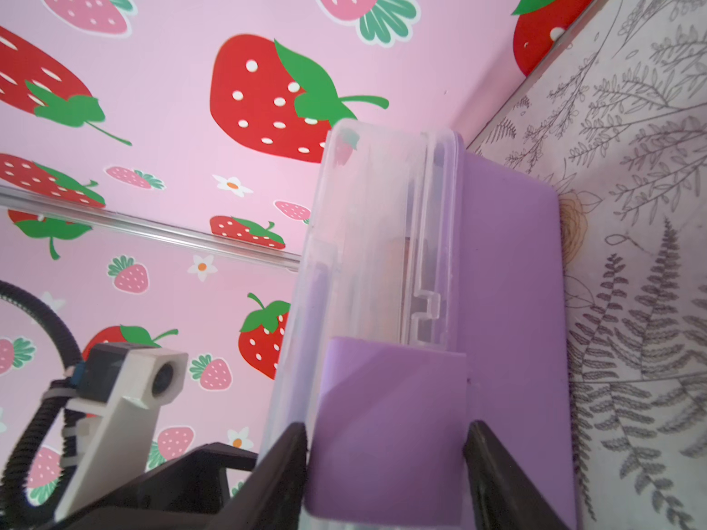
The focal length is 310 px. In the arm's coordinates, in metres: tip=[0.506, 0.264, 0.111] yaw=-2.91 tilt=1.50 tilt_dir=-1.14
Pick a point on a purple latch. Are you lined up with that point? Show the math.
Purple latch: at (391, 379)
Going straight down, the gripper lands at: (384, 441)
Gap right in the image ≈ 0.013 m
Gap up in the image ≈ 0.012 m
Image right, in the arm's axes = (cos(yaw), sin(yaw)) = (cos(-2.91), sin(-2.91)) = (-0.973, -0.230)
Image up, in the arm's axes = (-sin(yaw), cos(yaw)) = (0.230, -0.973)
Move = gap right × image right + gap up × image up = 0.013 × (-0.973, -0.230) + 0.012 × (0.230, -0.973) = (-0.010, -0.015) m
Goal = tip + move = (0.506, 0.264) + (-0.010, -0.015) = (0.496, 0.249) m
Length of the move = √((-0.010)² + (-0.015)²) = 0.018 m
Lined up (within 0.02 m)? 0.018 < 0.02, so yes
